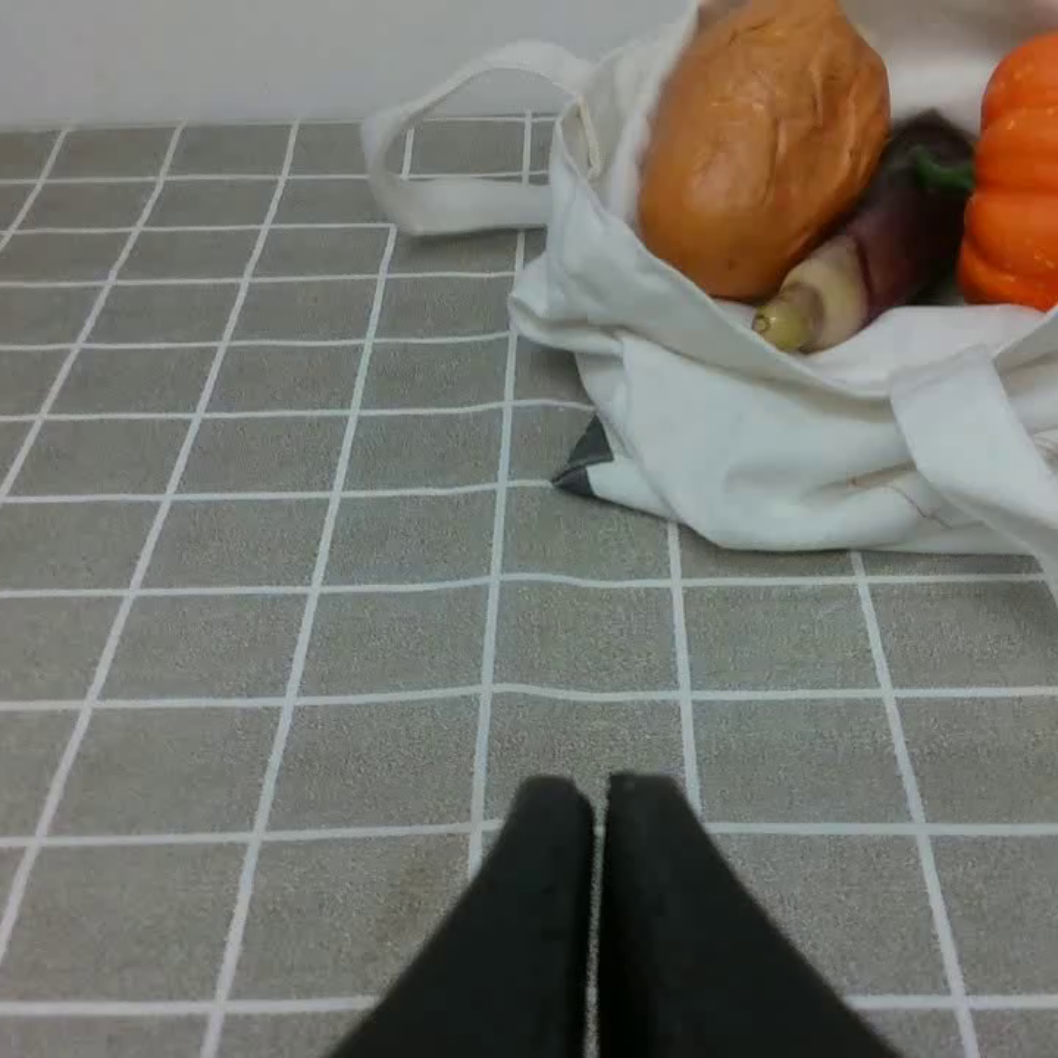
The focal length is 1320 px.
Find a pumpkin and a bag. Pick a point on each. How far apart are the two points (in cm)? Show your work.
Pumpkin: pixel (770, 127), depth ≈ 36.2 cm
Bag: pixel (998, 428), depth ≈ 29.3 cm
Offset in the image plane ≈ 9.7 cm
Depth offset = 36.2 − 29.3 = 6.9 cm
Distance = √(offset in the image plane² + depth offset²) = √(9.7² + 6.9²) = 11.9 cm
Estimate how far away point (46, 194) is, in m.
0.52
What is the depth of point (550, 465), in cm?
38.3
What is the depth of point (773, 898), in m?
0.28
